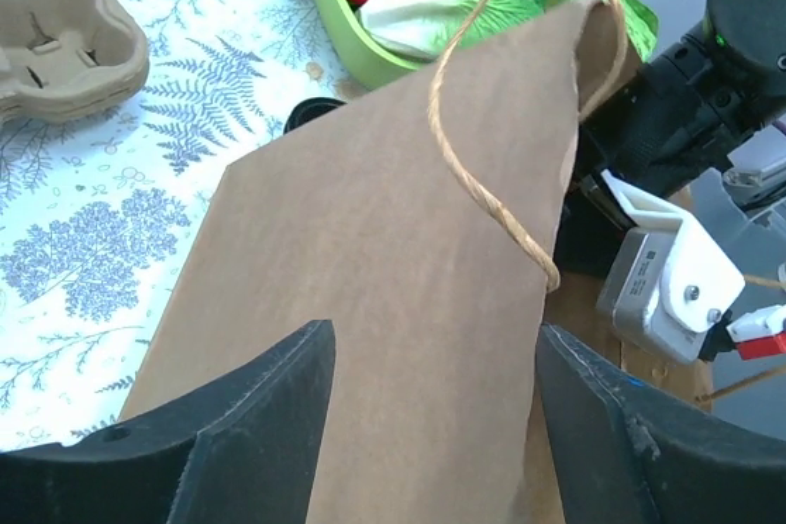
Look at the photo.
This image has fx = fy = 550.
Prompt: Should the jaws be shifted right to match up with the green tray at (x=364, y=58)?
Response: Nope.

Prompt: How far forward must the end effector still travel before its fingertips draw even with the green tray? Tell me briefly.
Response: 40.9 centimetres ahead.

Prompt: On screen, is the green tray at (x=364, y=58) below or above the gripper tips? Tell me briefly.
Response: In the picture, the green tray at (x=364, y=58) is above the gripper tips.

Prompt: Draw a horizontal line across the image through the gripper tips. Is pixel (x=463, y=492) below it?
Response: Yep.

